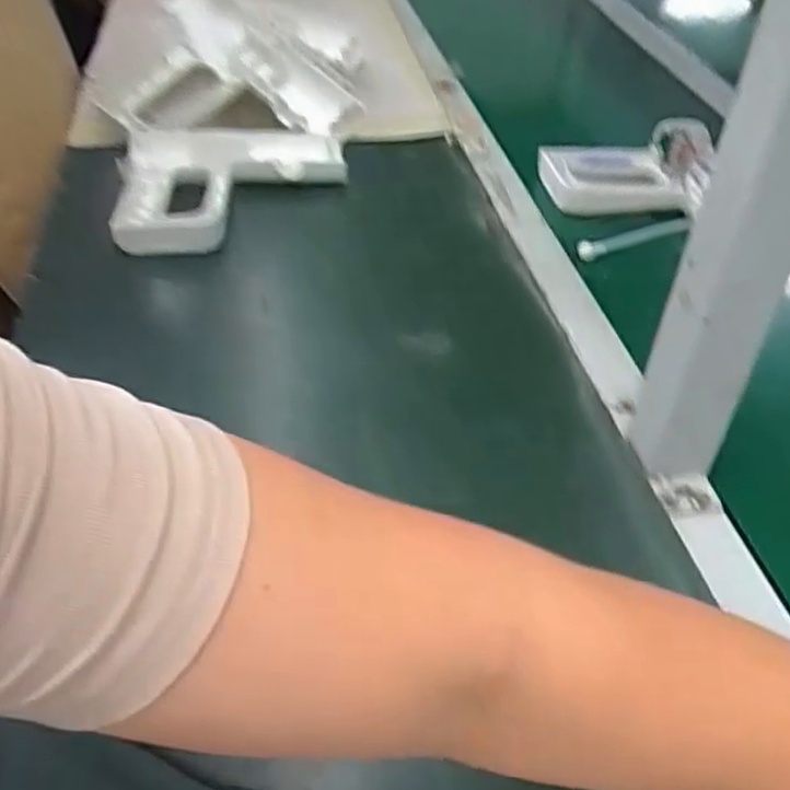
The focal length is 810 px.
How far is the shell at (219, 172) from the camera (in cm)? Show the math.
Edges: (121, 175), (347, 175)
Actual size ≈ 20.0 cm
Size in the image = 347 − 121 = 226 px
Depth = focal length × actual size ÷ size in the image = 810 × 20.0 ÷ 226 = 71.7 cm
